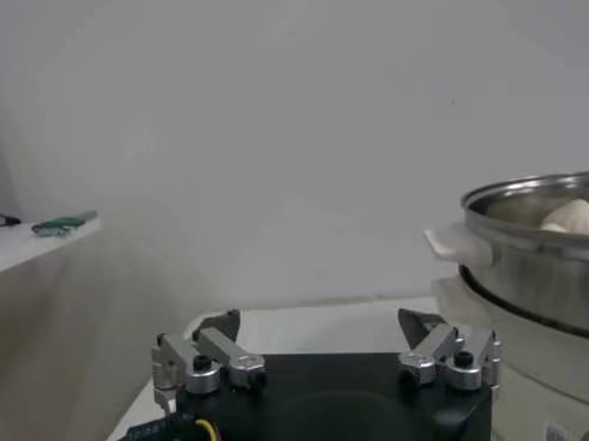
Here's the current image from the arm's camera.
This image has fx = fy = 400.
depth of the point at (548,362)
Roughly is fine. 29 centimetres
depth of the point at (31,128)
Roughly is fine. 71 centimetres
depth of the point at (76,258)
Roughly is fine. 75 centimetres
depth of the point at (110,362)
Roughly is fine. 80 centimetres
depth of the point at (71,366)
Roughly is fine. 81 centimetres
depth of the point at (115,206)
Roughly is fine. 72 centimetres
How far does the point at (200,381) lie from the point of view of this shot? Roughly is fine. 16 centimetres
